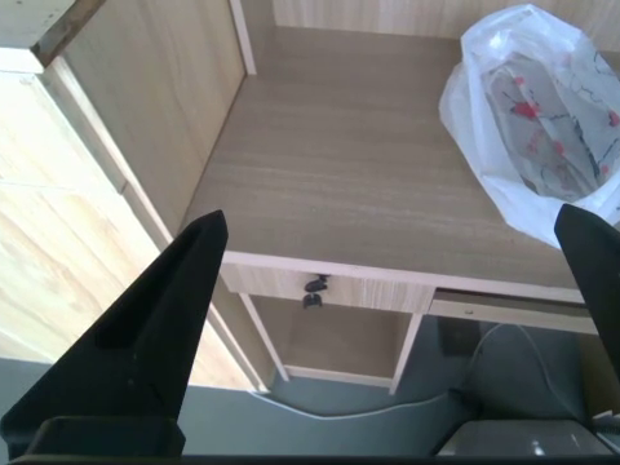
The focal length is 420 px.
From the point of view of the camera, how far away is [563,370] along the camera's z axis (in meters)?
1.012

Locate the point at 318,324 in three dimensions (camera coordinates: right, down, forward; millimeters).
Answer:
(21, 218, 1022)

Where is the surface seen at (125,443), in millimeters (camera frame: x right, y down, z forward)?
(-29, 33, 70)

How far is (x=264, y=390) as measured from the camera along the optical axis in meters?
1.017

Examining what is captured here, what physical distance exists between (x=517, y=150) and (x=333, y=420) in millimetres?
744

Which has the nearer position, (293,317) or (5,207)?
(5,207)

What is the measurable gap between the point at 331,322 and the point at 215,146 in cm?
57.5

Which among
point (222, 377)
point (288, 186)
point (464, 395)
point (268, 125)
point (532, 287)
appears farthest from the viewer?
point (464, 395)

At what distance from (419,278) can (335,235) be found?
0.104 m

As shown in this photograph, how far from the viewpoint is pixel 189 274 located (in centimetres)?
10.8

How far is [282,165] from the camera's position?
557 mm

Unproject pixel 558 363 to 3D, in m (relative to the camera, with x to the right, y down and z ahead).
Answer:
(0.618, 0.326, 1.021)

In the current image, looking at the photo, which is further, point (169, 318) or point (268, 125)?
point (268, 125)

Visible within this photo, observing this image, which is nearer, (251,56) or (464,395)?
(251,56)

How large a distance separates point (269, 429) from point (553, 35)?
3.090 ft

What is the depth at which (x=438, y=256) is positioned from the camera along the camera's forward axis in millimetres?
464

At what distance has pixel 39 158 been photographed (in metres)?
0.380

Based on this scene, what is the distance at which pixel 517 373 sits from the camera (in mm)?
1017

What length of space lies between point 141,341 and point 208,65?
0.514m

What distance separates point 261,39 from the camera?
67.4 cm

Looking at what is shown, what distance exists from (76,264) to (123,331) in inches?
20.17

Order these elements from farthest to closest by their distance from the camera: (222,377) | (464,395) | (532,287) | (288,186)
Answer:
1. (464,395)
2. (222,377)
3. (288,186)
4. (532,287)

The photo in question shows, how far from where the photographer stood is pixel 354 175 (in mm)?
540
